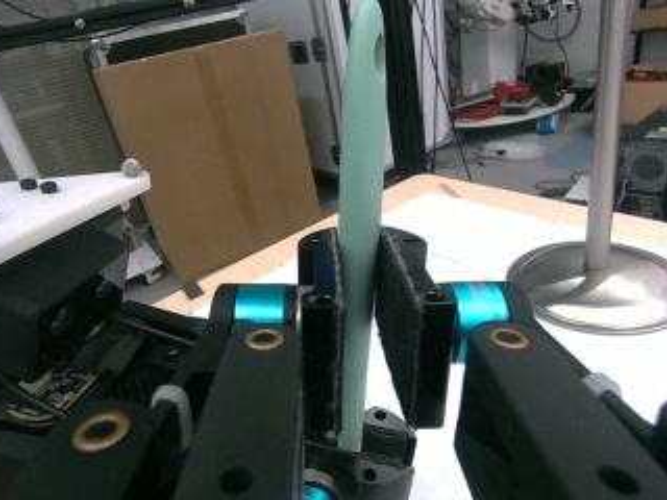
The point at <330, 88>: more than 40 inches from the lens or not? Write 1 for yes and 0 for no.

1

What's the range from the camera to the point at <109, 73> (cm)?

149.8

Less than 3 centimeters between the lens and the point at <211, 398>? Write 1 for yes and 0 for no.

0

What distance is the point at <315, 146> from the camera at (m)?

2.388

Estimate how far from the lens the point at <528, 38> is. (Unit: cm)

332.5

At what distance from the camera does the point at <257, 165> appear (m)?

1.899

